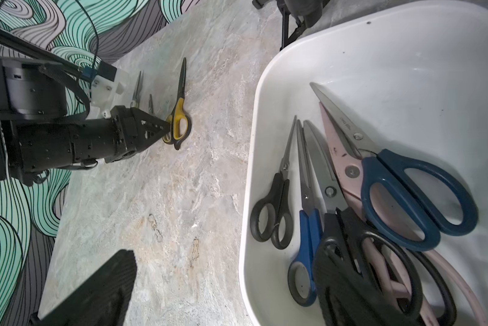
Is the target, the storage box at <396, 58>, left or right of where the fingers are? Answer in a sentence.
The side of the gripper that the storage box at <396, 58> is on is the right.
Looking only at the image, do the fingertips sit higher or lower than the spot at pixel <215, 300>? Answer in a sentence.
The fingertips are higher in the image.
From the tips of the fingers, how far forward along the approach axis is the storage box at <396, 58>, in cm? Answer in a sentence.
The gripper's remaining advance to be level with the storage box at <396, 58> is 12.6 centimeters.
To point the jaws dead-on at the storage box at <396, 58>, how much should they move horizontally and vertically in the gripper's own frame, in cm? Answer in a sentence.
To line the gripper up with the storage box at <396, 58> in its own frame, it should move 15.0 centimeters right and 7.0 centimeters up.
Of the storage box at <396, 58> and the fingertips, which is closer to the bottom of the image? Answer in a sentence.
The fingertips are nearer the bottom of the image than the storage box at <396, 58>.
